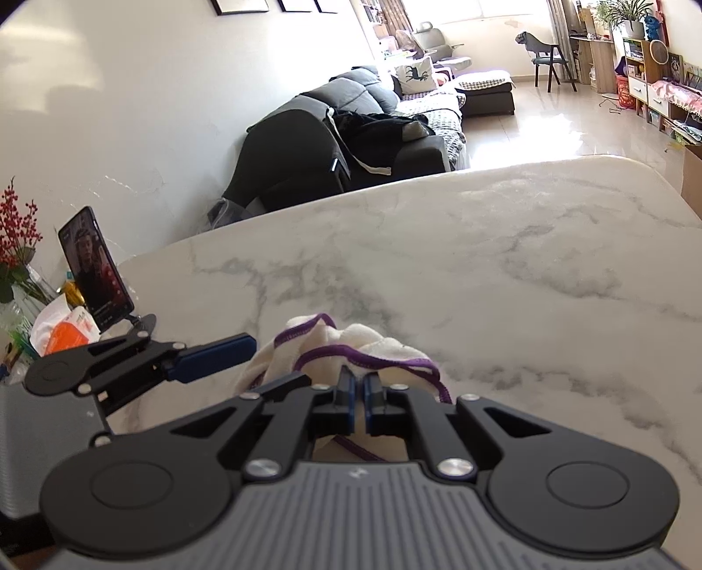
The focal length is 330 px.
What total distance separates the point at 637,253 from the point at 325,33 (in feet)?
9.425

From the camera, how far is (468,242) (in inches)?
11.82

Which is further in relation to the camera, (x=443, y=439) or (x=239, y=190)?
(x=239, y=190)

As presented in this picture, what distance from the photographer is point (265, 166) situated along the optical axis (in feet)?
3.521

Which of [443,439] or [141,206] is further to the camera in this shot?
[141,206]

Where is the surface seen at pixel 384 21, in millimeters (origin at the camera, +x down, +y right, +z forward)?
(-3644, 302, 3248)

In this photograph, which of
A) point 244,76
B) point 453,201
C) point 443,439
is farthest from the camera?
point 244,76

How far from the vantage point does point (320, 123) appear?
1001 mm

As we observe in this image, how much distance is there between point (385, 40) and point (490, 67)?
4.638ft

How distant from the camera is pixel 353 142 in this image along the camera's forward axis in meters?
1.142

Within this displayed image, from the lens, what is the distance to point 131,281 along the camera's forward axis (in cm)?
59.8

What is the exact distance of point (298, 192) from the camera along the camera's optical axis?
3.486 ft

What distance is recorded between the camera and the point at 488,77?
242.9 centimetres

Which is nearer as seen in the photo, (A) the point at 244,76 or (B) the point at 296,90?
(A) the point at 244,76

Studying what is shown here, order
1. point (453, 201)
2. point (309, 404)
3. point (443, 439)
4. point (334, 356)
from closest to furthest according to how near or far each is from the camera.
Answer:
point (443, 439) < point (309, 404) < point (334, 356) < point (453, 201)

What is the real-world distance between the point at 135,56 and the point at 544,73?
4416 millimetres

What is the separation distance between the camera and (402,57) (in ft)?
10.285

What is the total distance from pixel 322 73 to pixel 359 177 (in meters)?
1.542

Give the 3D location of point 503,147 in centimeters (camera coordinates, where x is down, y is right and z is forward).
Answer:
(-110.1, 106.9, 211.6)

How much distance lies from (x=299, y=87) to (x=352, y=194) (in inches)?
68.05

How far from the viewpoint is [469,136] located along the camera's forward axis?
2435mm

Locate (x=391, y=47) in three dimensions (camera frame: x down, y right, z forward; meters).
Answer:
(-3.124, 0.375, 3.280)

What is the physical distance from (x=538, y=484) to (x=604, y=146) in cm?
267.4
